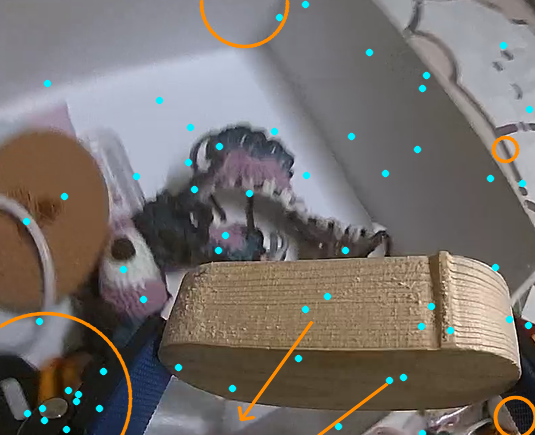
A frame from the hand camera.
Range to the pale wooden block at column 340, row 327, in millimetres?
79
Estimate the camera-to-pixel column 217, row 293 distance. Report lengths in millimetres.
93
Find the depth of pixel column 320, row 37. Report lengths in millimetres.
273
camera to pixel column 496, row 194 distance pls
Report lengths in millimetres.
198
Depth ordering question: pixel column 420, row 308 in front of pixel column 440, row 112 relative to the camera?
yes
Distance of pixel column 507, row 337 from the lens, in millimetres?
74
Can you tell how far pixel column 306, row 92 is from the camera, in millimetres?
308
